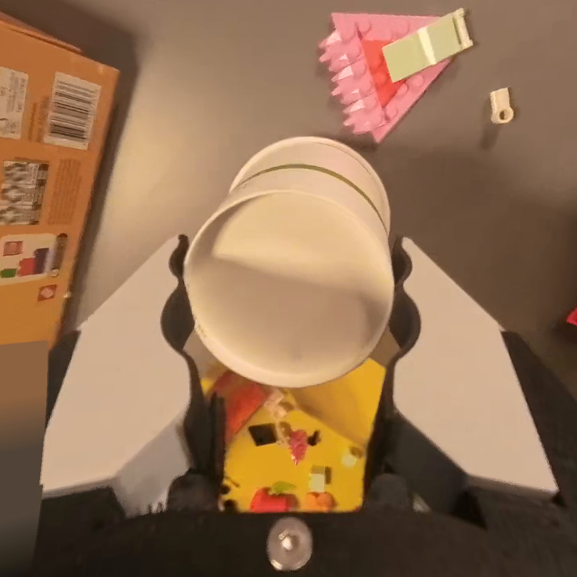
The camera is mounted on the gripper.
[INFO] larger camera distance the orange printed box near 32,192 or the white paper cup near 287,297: the orange printed box
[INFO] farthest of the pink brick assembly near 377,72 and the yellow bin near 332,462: the yellow bin
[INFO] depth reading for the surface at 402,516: 54 millimetres
